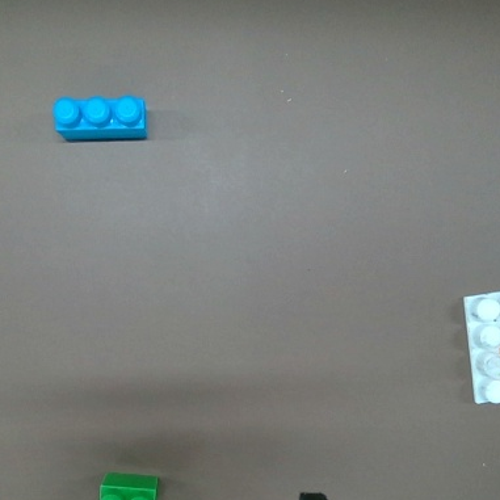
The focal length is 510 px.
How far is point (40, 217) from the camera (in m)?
0.581
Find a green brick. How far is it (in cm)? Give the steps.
Pixel: (130, 495)
Opposite edges: (99, 493), (156, 498)
Size in pixels = sqrt((156 - 99)^2 + (498 - 493)^2) = 57 px
True size ≈ 6.3 cm
Distance = focal length * true size / size in pixels = 510 * 6.3 / 57 = 56.4 cm
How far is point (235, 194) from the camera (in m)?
0.578
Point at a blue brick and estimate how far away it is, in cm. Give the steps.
Pixel: (95, 118)
Opposite edges: (54, 118), (145, 118)
Size in pixels = 145 - 54 = 91 px
True size ≈ 9.4 cm
Distance = focal length * true size / size in pixels = 510 * 9.4 / 91 = 52.7 cm
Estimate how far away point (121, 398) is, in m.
0.598
